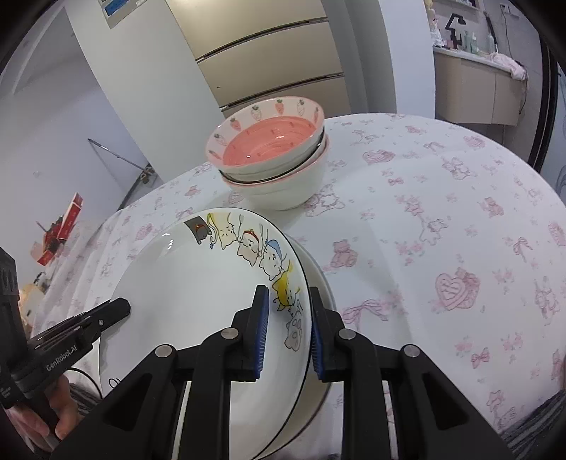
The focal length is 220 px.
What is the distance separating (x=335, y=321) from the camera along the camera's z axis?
0.286 ft

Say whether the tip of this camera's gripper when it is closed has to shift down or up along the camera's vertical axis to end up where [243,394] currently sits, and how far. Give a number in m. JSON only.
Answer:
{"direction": "down", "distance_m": 0.069}

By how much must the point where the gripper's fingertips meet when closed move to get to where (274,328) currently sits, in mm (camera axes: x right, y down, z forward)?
(-6, 21, -2)

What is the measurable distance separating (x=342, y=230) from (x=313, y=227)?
0.097 feet

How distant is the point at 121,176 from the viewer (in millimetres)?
2352

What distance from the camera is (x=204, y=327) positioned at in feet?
0.53

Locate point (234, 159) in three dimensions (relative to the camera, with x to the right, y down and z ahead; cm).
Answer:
(-5.4, -8.7, 23.0)

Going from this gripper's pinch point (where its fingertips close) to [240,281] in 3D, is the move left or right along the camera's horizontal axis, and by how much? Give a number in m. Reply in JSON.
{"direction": "left", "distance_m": 0.033}

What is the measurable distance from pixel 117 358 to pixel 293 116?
313 millimetres

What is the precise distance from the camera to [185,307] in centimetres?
17.5

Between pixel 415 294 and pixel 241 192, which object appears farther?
pixel 241 192

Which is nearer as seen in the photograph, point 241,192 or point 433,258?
point 433,258

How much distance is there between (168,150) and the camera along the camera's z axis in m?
1.43

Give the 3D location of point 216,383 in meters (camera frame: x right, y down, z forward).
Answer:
(-0.020, 0.044, 0.052)

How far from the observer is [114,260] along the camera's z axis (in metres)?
0.31

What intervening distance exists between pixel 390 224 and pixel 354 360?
0.16m

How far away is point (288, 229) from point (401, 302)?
0.13m

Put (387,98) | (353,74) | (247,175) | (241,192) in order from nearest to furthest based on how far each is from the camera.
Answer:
(247,175), (241,192), (387,98), (353,74)

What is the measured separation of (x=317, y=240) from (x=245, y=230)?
0.250ft

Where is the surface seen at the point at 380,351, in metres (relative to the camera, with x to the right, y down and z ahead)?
(0.038, 0.044, 0.069)

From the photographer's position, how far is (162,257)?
0.625ft

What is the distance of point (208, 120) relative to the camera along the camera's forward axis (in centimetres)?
127.9

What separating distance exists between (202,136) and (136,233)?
1.30 meters

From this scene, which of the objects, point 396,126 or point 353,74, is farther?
point 353,74

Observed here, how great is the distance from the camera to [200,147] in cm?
143.9

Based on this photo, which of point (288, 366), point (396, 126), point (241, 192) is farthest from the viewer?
point (396, 126)

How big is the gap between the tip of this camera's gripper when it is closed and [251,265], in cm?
4.1
